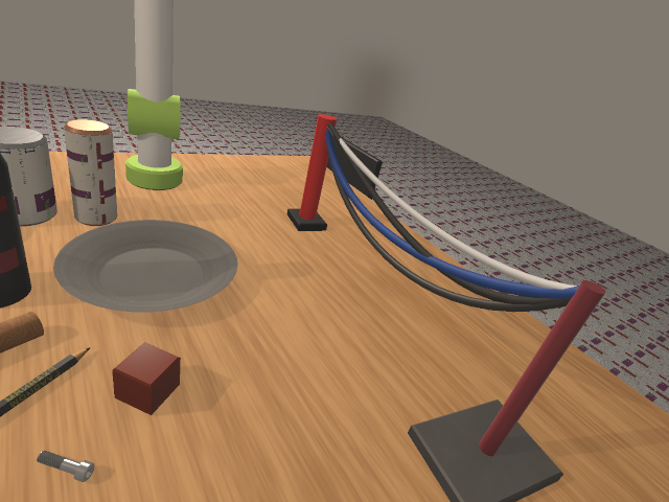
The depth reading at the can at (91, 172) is 0.512 m.
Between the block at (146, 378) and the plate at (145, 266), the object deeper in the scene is the plate.
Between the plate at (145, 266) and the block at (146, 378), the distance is 0.212 m.
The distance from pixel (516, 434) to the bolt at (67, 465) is 0.376 m.
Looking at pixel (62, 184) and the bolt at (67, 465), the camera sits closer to the bolt at (67, 465).
